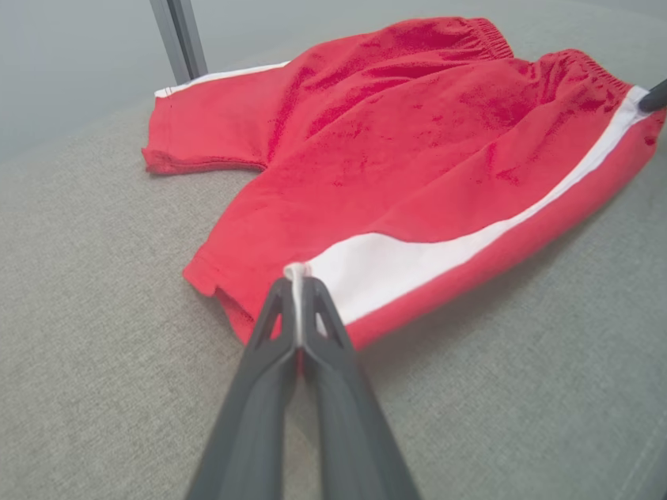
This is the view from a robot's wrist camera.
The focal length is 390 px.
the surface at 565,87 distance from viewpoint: 0.279 m
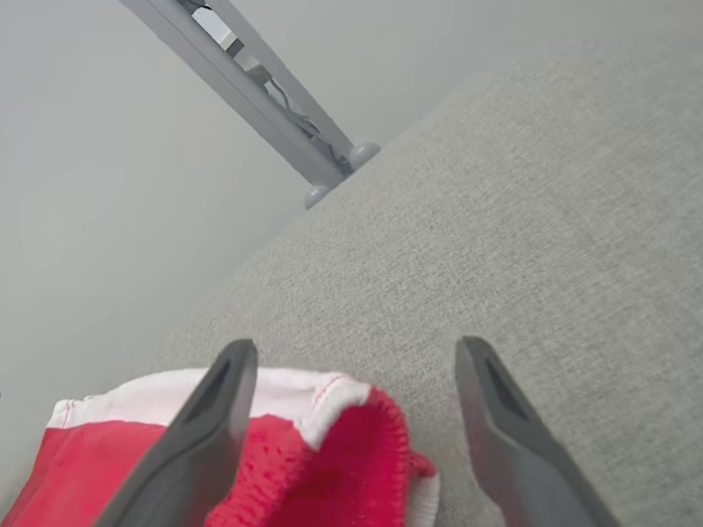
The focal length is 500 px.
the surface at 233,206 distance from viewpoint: 0.611 m
